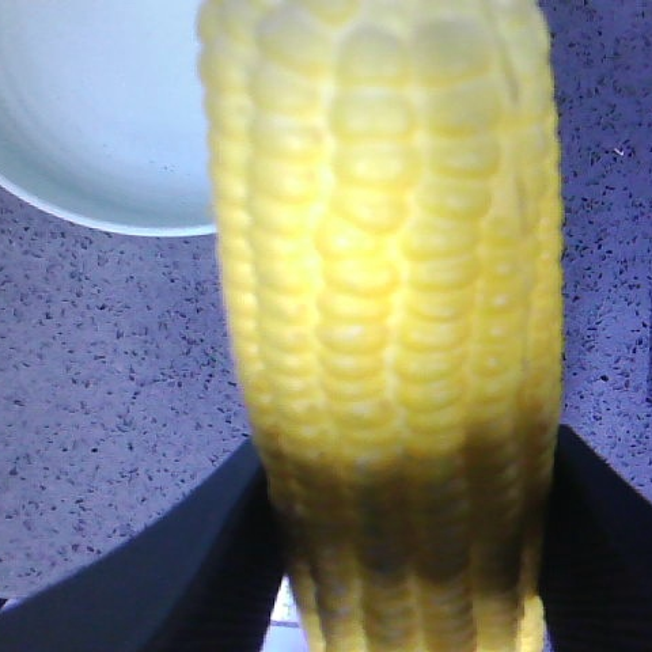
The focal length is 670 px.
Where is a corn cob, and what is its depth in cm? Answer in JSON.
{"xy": [386, 156], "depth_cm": 6.8}
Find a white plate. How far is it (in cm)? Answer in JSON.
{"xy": [94, 101], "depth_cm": 25.4}
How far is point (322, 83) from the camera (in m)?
0.07
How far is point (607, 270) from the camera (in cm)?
24.8
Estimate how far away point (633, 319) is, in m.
0.25
